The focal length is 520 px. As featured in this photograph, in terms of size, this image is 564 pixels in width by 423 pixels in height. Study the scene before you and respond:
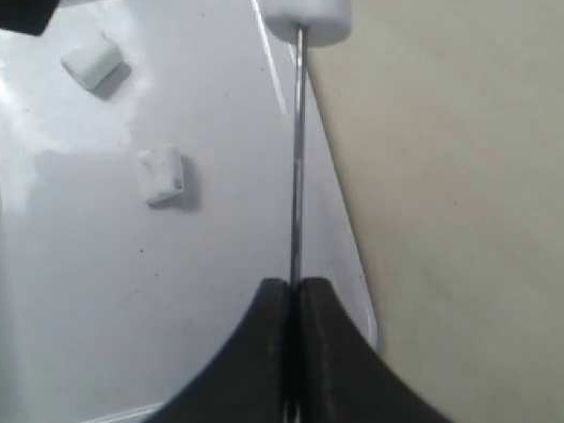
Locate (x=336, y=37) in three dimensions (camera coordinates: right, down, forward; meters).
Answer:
(0.011, -0.036, 0.107)

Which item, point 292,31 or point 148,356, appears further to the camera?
point 148,356

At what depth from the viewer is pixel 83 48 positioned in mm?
275

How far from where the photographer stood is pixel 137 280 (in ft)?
0.88

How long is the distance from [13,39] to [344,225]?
0.20 m

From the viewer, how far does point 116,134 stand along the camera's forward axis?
0.902 ft

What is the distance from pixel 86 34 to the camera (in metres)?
0.28

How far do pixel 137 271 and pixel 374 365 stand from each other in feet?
0.67

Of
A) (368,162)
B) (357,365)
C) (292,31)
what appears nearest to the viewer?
(357,365)

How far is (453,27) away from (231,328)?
20.9 centimetres

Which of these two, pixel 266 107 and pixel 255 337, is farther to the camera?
pixel 266 107

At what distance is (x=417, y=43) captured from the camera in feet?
0.97

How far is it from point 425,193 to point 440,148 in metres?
0.03

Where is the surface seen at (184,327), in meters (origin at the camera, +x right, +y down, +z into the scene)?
(-0.047, 0.057, 0.264)

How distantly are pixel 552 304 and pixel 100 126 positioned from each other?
0.826 ft

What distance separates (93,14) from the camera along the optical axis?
28.3cm

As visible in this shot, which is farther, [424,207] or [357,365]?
[424,207]

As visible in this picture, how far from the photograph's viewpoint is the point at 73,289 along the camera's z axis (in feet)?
0.87

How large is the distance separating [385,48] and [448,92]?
0.143 feet

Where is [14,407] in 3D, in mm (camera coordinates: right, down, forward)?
(-124, 91, 256)

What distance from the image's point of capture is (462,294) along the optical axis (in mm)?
274

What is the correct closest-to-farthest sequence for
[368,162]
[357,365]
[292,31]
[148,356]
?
[357,365]
[292,31]
[148,356]
[368,162]

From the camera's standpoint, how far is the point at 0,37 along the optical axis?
0.923ft
